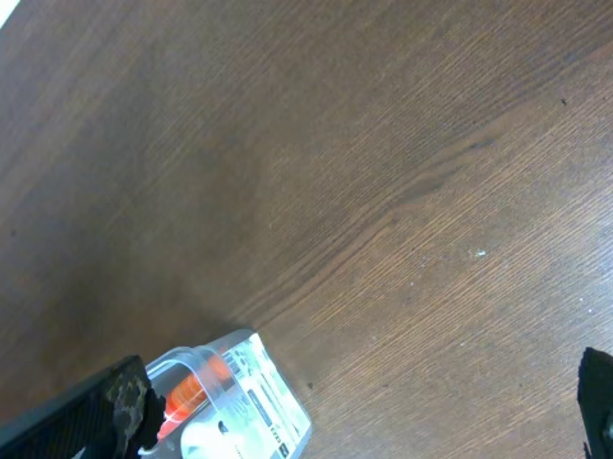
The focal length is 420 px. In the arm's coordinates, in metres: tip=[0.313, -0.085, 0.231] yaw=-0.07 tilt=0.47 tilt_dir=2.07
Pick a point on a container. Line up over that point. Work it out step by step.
Container: pixel (236, 416)
Where the gripper would land: (428, 261)
Error right in the image ≈ -0.124 m
Error up in the image ≈ -0.105 m
Image right, in the arm's axes = (cos(yaw), sin(yaw)) = (cos(-0.07), sin(-0.07)) = (0.998, -0.070)
Image up, in the arm's axes = (-sin(yaw), cos(yaw)) = (0.070, 0.998)
Move = error right * image right + error up * image up = -0.124 * (0.998, -0.070) + (-0.105) * (0.070, 0.998) = (-0.131, -0.096) m
New position = tip + move = (0.313, -0.085) + (-0.131, -0.096) = (0.182, -0.181) m
Length of the move = sqrt((-0.131)^2 + (-0.096)^2) = 0.162 m
Lined up already (within 0.02 m)? 0.162 >= 0.02, so no
